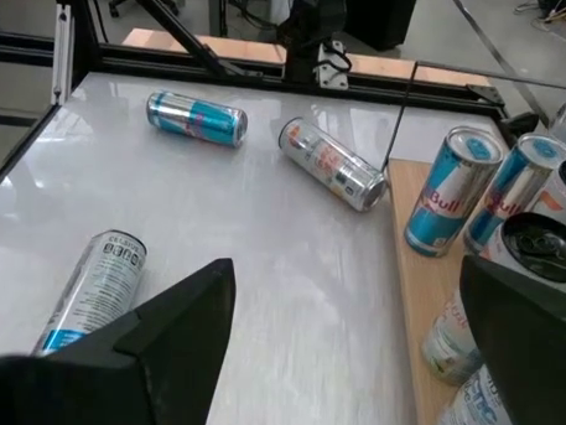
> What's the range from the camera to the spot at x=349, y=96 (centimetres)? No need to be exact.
72 cm
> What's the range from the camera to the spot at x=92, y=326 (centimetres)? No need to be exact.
33 cm
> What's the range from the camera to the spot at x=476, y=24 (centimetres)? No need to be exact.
326 cm
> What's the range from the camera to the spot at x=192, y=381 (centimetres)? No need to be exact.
8 cm
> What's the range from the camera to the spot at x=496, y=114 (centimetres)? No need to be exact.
71 cm
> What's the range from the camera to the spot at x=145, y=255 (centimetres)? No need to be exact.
41 cm
